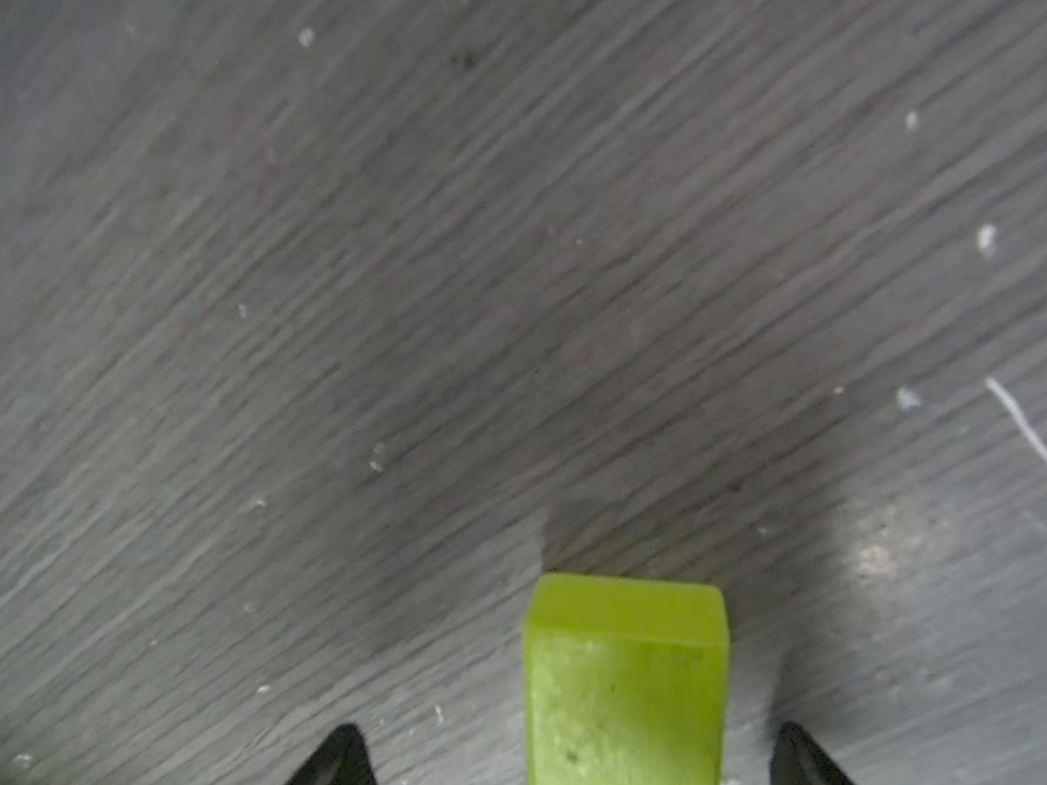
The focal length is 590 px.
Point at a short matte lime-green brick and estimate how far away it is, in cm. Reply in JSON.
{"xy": [628, 646], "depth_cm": 7.8}
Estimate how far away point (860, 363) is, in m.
0.081
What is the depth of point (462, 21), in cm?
7.8
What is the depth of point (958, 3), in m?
0.069
